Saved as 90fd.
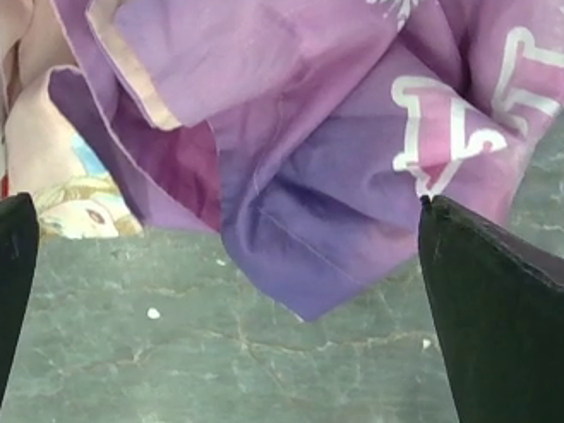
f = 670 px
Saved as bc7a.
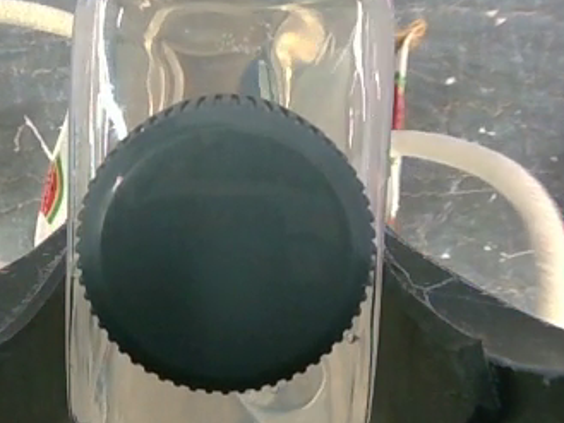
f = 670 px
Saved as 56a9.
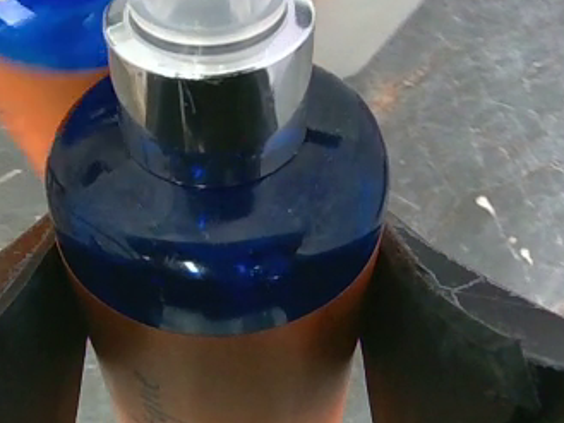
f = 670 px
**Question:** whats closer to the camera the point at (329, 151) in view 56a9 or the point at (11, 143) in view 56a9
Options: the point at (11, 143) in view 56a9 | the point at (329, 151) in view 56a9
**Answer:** the point at (329, 151) in view 56a9

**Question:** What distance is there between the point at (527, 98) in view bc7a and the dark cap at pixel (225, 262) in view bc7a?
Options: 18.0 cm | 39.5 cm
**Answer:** 39.5 cm

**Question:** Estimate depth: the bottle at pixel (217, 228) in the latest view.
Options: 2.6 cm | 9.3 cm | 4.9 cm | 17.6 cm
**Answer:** 9.3 cm

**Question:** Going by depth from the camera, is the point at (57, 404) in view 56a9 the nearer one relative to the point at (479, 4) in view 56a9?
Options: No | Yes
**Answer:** Yes

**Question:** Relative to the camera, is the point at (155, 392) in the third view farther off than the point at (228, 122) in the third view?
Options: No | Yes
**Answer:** Yes

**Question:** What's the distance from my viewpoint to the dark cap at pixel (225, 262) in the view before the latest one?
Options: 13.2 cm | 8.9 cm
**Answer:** 8.9 cm

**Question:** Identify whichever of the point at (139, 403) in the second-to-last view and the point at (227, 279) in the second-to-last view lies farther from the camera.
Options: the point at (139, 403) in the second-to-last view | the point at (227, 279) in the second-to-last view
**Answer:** the point at (139, 403) in the second-to-last view

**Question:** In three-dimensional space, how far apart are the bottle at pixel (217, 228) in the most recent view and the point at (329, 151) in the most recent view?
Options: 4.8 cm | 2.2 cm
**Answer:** 2.2 cm

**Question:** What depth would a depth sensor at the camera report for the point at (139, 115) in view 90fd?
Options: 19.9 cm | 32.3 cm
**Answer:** 32.3 cm

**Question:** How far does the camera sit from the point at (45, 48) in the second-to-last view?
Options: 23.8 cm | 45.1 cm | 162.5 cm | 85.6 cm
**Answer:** 45.1 cm

